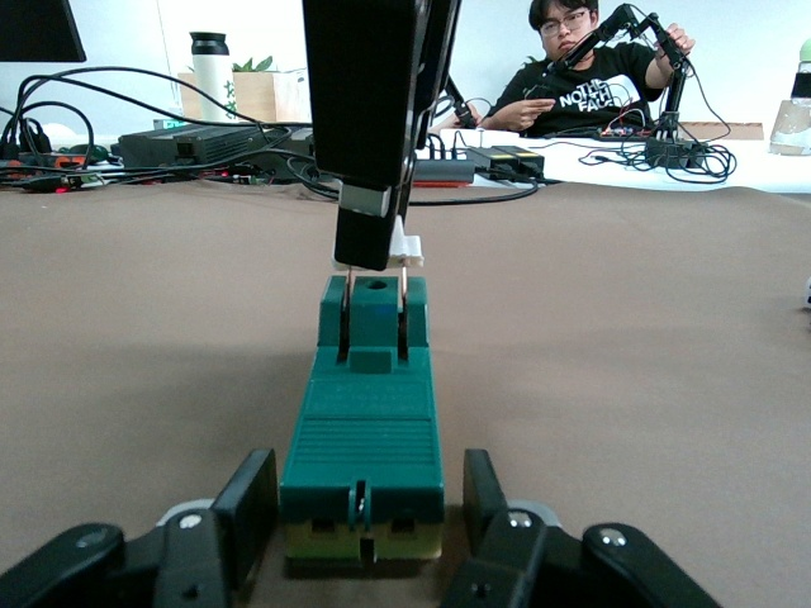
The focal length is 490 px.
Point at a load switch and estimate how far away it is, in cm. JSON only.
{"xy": [365, 436], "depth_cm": 14.3}
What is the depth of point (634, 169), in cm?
81.3
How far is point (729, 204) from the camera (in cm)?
54.5
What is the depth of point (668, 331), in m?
0.27
